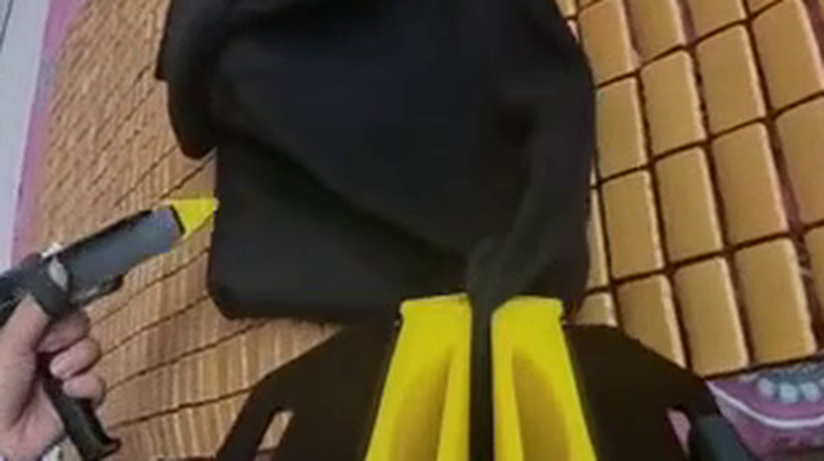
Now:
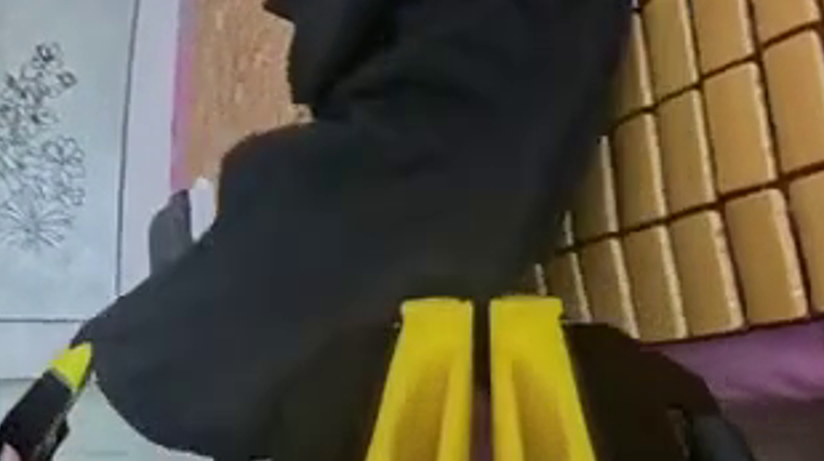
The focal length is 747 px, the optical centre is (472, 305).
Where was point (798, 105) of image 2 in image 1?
[684, 207]
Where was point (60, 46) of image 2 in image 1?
out of view
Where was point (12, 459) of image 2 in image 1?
moved
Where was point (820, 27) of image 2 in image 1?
[705, 146]
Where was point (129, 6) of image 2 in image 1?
out of view
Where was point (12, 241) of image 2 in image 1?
out of view
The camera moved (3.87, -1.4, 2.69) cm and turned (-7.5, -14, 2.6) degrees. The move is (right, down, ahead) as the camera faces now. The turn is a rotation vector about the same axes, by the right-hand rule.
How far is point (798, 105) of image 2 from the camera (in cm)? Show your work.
Match in image 1: (684, 207)
Lens distortion: too large to triangulate
Depth by eye: about 20.0 cm
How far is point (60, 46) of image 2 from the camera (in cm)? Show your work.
Match in image 1: out of view, so can't triangulate
Depth by eye: about 137.6 cm
